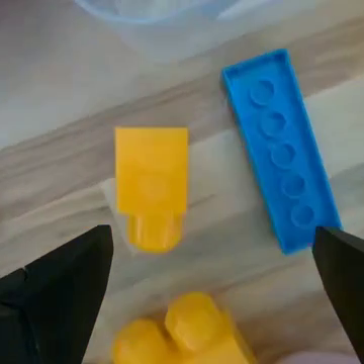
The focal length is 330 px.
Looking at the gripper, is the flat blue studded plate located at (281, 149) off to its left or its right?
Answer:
Should be right.
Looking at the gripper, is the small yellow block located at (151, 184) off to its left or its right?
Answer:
Should be left.
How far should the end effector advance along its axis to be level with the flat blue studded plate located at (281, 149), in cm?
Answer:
Around 6.2 cm to go.
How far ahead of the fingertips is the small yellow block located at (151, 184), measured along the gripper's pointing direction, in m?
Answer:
Roughly 0.034 m.
